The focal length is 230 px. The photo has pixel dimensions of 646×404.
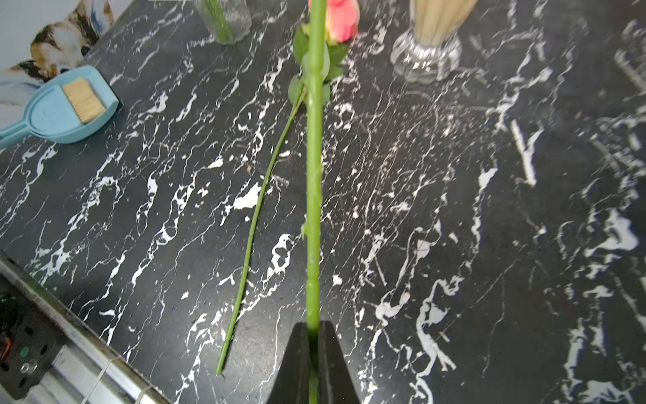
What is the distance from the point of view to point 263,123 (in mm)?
337

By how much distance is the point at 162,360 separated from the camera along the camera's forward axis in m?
0.256

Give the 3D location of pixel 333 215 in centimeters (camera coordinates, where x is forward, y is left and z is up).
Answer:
(27.7, -2.4, -1.2)

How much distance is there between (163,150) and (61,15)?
40.3 cm

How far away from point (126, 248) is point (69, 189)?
0.510ft

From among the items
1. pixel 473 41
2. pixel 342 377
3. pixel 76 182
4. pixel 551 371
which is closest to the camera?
pixel 342 377

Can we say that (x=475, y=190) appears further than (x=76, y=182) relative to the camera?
No

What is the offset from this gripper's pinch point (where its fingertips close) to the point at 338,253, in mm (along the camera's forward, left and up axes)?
(167, -29, -2)

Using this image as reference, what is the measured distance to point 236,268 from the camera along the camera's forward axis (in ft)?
0.901

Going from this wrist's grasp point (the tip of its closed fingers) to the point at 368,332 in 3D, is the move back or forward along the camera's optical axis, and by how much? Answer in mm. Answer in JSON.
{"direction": "forward", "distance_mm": 138}

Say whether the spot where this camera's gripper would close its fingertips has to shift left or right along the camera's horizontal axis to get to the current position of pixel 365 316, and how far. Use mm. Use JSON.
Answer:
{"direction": "right", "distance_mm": 54}

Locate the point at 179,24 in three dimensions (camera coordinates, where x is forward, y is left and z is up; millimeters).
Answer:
(442, 262, 329)

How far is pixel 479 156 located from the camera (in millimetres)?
271

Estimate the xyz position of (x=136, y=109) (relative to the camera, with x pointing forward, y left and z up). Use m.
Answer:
(0.384, 0.301, 0.151)

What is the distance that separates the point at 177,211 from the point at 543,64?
1.712 feet

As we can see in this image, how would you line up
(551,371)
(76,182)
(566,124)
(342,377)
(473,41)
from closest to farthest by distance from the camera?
(342,377)
(551,371)
(566,124)
(473,41)
(76,182)

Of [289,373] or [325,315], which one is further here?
[325,315]

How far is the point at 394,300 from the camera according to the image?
23.8 centimetres

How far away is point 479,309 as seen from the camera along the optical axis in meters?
0.224

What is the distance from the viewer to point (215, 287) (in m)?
0.272

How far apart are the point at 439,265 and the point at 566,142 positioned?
204 mm

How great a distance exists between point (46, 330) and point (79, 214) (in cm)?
14.4

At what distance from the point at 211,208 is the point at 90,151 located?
0.252 meters

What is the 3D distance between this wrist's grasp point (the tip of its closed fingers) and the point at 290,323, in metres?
0.169

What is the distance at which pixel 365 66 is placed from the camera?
34.0 cm

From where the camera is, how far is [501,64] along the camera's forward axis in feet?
1.004
